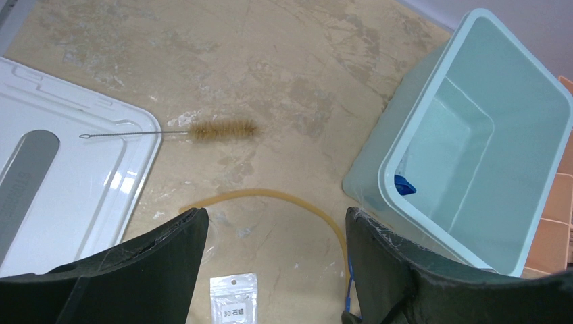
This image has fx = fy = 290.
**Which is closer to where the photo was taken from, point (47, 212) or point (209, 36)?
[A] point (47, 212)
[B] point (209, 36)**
A

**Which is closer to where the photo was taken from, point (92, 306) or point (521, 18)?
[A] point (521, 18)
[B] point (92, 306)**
B

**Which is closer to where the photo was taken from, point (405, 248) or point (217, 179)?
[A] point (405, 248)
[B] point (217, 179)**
A

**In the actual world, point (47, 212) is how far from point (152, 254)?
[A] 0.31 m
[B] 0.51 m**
A

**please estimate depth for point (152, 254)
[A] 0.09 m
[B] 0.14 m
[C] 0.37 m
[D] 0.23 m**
A

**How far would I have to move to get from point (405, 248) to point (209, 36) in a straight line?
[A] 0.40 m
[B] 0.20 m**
A

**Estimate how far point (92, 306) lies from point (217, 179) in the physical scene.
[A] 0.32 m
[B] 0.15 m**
A

